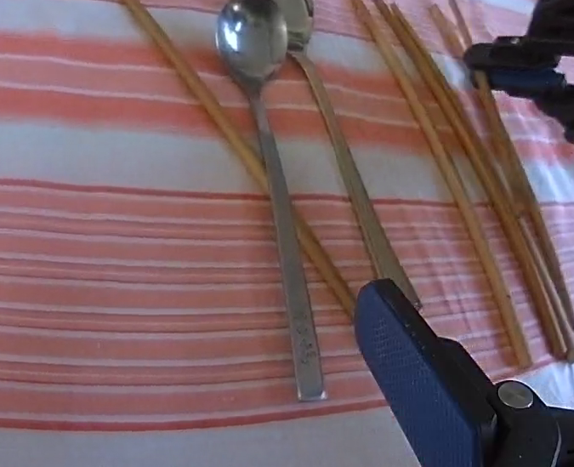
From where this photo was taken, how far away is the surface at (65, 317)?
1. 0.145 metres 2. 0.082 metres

1.

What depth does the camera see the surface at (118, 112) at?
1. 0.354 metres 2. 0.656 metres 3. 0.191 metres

3.

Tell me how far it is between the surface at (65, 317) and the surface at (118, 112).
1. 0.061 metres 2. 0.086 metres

2.

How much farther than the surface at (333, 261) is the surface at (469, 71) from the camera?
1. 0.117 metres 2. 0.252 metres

1.

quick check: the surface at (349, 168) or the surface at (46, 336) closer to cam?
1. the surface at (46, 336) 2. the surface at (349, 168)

1.

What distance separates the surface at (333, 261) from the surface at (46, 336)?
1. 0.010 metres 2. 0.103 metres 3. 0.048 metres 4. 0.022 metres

2.

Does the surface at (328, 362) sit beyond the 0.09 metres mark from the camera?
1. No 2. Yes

2.

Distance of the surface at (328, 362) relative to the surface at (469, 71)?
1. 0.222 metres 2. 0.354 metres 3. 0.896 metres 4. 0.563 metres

1.

